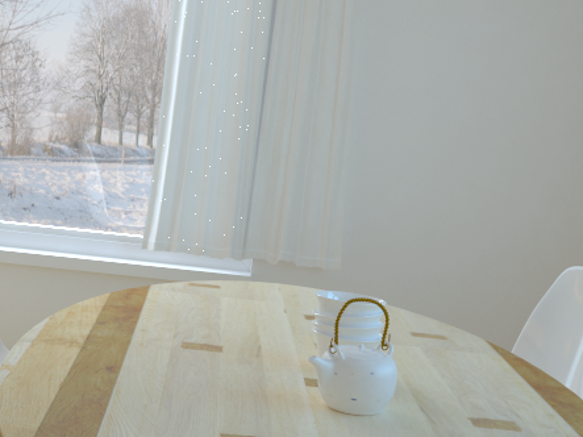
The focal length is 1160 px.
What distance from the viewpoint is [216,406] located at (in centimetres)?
211

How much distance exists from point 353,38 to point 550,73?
81 cm

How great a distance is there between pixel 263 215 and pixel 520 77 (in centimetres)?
116

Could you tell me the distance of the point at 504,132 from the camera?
4.69 meters

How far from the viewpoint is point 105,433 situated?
187 cm

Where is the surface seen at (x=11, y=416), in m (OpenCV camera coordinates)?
(-0.46, 0.32, 1.90)

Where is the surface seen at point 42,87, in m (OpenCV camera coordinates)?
(-1.01, -0.53, 4.66)

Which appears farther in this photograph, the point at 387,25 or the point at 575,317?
the point at 387,25

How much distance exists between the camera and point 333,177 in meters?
4.59

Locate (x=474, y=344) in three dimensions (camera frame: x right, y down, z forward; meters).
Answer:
(0.45, 0.31, 2.93)

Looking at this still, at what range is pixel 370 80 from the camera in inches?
183

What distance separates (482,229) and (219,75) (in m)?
1.23

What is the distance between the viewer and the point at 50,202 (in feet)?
15.5

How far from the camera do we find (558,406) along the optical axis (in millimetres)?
2411

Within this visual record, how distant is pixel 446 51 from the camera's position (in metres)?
4.64

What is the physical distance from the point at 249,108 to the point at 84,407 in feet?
8.63

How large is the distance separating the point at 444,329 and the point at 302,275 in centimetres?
168

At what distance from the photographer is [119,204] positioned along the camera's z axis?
15.5 feet

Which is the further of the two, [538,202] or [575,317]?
[538,202]

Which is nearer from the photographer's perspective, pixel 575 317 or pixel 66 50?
pixel 575 317

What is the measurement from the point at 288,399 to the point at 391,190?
2555mm
